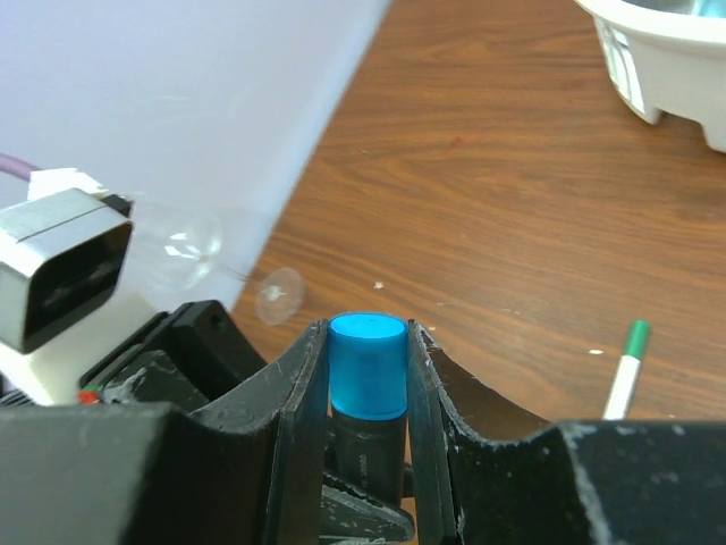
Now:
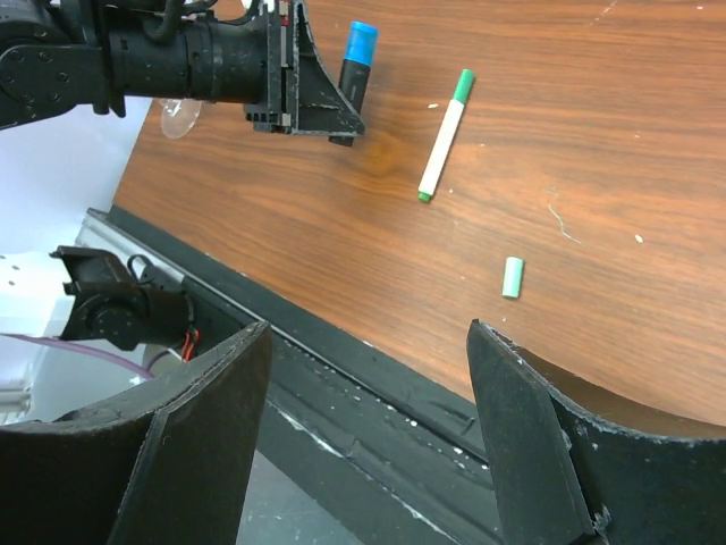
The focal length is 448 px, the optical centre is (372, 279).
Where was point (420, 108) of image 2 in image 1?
[577, 351]
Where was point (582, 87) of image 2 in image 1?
out of view
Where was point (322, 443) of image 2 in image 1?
out of view
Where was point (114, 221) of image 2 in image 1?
hidden
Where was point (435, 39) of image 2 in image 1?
[589, 272]
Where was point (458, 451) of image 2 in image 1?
out of view
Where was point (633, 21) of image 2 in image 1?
out of view
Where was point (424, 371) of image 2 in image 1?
out of view
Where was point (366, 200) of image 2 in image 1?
hidden
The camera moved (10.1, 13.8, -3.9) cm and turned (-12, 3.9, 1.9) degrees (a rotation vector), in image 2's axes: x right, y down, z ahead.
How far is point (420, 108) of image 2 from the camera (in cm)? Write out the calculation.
In image 1: (577, 351)
Lens distortion: small
Without the rotation = (577, 351) rotated by (12, -3.9, -1.9) degrees = (540, 250)
Disparity in y = 250 - 108 = 142 px
Pixels from centre = 250 - 279 = -29 px
Depth = (focal length * move down - pixels from centre * move ahead) / disparity = (448 * 13.8 - (-29) * (-3.9)) / 142 = (6182.4 - 113.1) / 142 = 6069.3 / 142 = 42.7 cm
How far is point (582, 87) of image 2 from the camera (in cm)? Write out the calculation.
In image 1: out of view, so can't triangulate
Depth by eye ~ 35.1 cm
